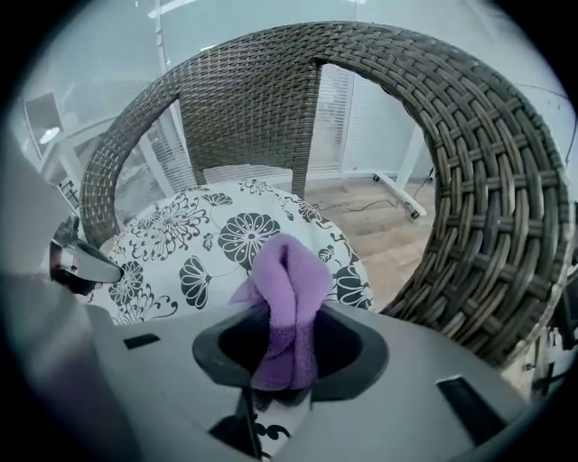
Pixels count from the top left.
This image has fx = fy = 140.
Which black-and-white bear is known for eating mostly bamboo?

The giant panda eats mostly bamboo.

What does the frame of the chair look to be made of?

It looks like woven wicker or rattan-style strips.

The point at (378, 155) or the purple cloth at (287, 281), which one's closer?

The purple cloth at (287, 281)

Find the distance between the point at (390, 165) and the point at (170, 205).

1.563 metres

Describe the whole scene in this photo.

A gripper holds a folded purple cloth above a woven chair with a white seat covered in dark floral patterns. Behind the chair are a wood-look floor and pale, glassy walls with blinds. The view is rounded and dark at the corners, as if through a wide-angle lens.

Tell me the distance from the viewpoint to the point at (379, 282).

0.505 metres

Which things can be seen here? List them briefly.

Gripper, purple cloth, woven chair, floral seat cushion, floor, blinds

